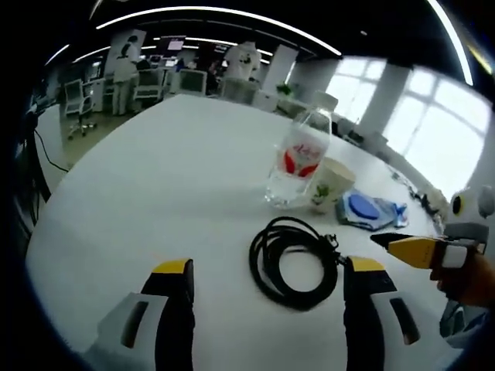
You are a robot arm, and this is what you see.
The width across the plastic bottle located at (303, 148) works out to 5.4cm.
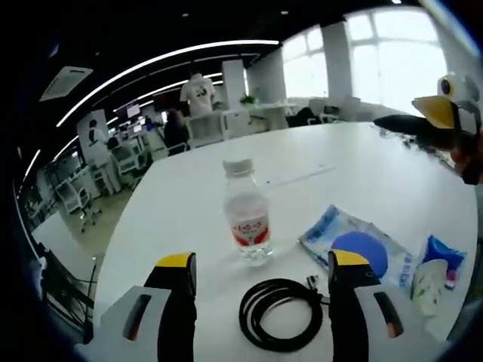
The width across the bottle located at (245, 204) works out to 4.9cm.
